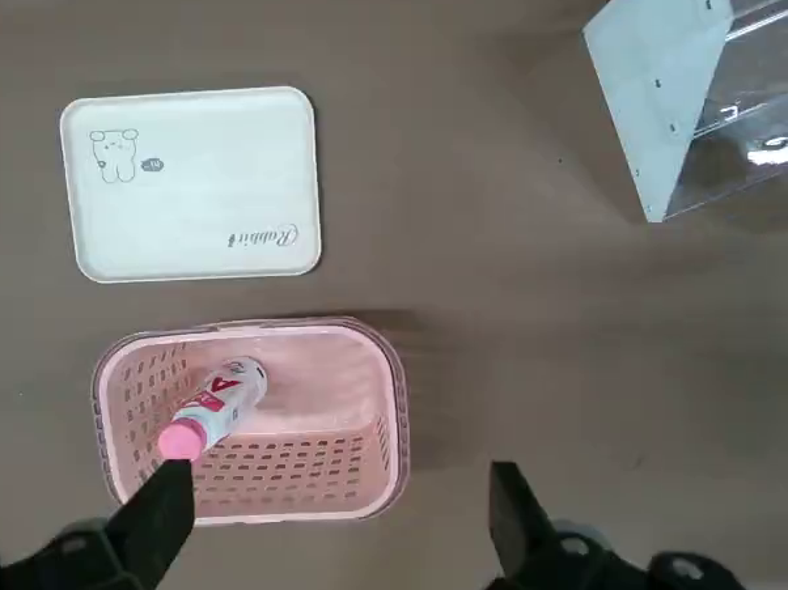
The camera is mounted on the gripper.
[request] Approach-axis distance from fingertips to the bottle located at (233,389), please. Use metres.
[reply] 0.379 m
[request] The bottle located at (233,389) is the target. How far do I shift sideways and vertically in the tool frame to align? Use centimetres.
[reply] left 14.6 cm, then down 9.0 cm
